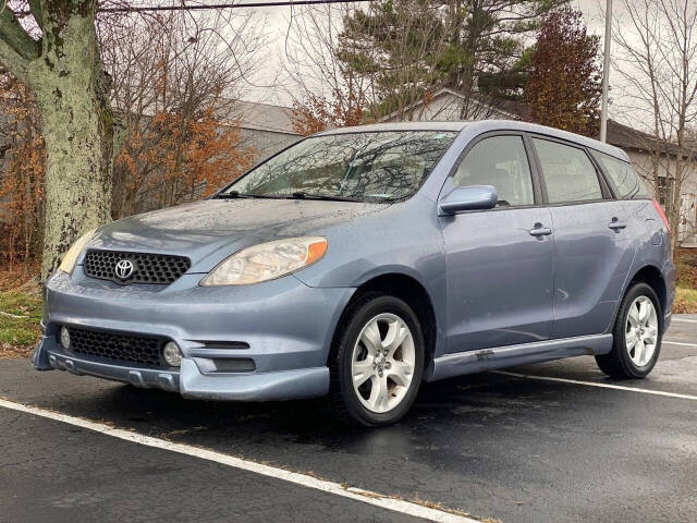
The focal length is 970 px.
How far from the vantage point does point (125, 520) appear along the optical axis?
3.70 metres

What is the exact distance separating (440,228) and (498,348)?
3.06 ft

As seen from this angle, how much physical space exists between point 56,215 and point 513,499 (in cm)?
771

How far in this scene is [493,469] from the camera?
4609 mm

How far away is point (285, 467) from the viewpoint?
448 cm

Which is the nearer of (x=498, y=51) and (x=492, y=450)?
(x=492, y=450)

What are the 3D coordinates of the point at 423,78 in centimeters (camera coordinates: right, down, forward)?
(154, -377, 2005)

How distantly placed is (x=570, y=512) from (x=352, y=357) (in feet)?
5.10

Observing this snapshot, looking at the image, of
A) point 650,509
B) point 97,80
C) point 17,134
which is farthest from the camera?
point 17,134

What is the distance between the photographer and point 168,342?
492 cm

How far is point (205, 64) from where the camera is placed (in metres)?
19.0

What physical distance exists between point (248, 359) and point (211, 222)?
0.96 metres

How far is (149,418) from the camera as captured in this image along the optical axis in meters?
5.48

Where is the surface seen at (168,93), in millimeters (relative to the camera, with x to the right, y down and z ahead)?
(-3547, -3311, 19078)

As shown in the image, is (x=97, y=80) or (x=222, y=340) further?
(x=97, y=80)

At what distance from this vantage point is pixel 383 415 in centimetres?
535

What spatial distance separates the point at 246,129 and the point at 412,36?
18.3ft

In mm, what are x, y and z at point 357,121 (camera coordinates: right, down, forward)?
(184, -2781, 19266)

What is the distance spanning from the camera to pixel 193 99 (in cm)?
1911

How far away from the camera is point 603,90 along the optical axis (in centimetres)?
2150

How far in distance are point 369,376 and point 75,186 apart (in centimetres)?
626

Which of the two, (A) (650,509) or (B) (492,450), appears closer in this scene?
(A) (650,509)

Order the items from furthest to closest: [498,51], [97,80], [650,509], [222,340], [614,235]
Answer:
[498,51]
[97,80]
[614,235]
[222,340]
[650,509]
